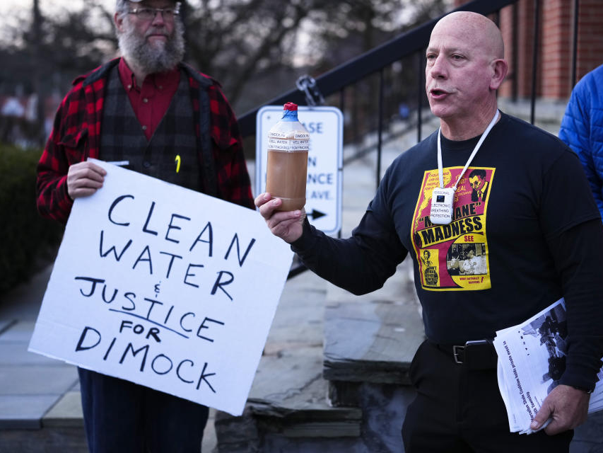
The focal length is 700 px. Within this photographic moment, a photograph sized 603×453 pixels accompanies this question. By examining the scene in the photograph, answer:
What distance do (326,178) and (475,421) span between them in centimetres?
215

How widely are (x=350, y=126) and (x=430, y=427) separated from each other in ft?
72.5

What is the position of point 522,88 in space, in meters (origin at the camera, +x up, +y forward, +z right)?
(1.91, 9.76, 3.07)

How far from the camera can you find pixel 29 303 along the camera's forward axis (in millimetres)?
6618

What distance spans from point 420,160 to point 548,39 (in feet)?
21.1

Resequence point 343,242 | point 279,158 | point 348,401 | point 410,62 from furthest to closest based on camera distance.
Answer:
point 410,62
point 348,401
point 343,242
point 279,158

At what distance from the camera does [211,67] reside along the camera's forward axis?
64.8 feet

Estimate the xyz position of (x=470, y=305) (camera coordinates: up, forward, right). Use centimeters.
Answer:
(-22, 199, 48)

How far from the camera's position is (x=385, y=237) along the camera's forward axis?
2288 mm

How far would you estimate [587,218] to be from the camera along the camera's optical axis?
1.87m

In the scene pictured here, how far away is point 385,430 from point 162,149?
5.59 ft

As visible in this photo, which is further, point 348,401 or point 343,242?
point 348,401

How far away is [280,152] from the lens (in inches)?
73.4

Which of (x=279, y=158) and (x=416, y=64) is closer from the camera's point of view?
(x=279, y=158)

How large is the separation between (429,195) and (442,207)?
10 centimetres

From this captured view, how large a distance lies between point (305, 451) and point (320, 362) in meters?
0.64

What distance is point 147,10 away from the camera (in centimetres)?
276

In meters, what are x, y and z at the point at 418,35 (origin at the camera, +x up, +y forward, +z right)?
(1.01, 3.71, 0.62)

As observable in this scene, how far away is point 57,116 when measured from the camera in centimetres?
281

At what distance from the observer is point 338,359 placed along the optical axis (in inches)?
130

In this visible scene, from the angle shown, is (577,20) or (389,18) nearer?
(577,20)

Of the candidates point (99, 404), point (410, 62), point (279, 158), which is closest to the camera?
point (279, 158)

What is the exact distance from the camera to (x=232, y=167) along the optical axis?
9.32ft
